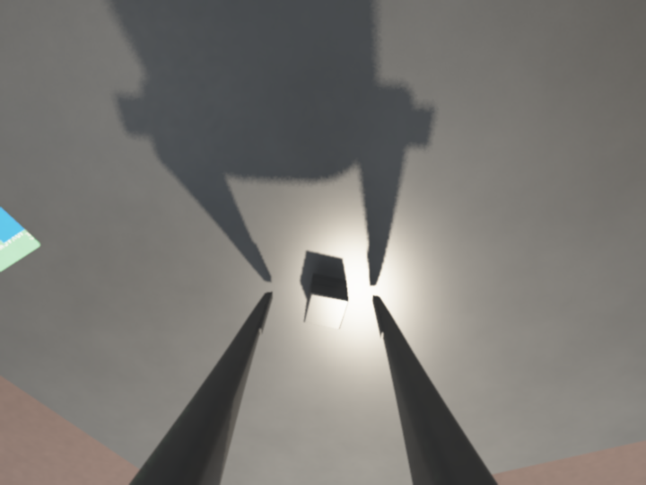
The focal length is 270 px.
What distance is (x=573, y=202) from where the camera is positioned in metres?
0.161

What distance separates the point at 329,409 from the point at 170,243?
201 mm

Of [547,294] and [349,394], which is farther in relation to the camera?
[349,394]

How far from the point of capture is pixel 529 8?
123 millimetres

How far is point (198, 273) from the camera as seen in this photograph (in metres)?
0.190

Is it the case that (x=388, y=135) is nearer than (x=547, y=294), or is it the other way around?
(x=388, y=135)

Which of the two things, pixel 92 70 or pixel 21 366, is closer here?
pixel 92 70

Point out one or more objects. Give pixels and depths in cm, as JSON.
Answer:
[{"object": "block", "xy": [327, 301], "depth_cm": 16.8}]

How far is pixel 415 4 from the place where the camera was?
4.88 inches

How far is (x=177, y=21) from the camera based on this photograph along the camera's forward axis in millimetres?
129

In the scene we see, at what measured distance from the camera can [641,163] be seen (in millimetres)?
151

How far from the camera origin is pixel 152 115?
0.147 m

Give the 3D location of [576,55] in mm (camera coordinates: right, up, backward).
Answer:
(123, 90, -130)

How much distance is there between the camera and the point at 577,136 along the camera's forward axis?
146mm

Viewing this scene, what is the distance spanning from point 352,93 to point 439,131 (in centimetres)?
5.1

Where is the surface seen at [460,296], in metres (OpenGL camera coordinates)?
(0.099, -0.039, -0.193)

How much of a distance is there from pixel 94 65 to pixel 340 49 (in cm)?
12.5

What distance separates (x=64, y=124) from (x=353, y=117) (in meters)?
0.160
